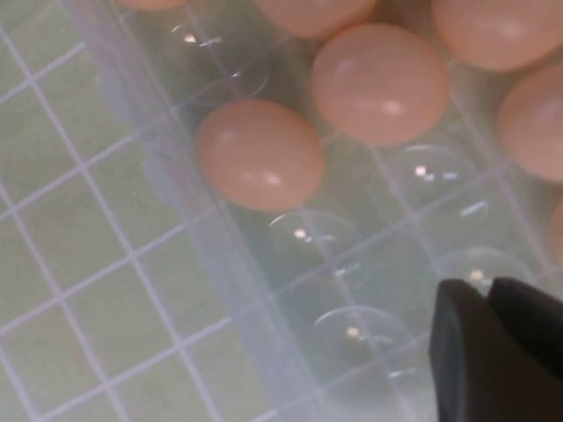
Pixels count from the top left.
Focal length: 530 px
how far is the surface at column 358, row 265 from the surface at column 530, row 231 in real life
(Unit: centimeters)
About 7.4 centimeters, straight-line.
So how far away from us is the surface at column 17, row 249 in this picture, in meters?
Estimated at 0.259 meters.
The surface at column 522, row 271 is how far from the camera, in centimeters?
Roughly 23.1 centimeters.
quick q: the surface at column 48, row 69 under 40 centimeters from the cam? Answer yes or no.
yes
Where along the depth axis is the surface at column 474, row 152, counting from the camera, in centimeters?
Estimated at 23.0 centimeters.
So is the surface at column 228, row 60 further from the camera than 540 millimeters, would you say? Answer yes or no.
no
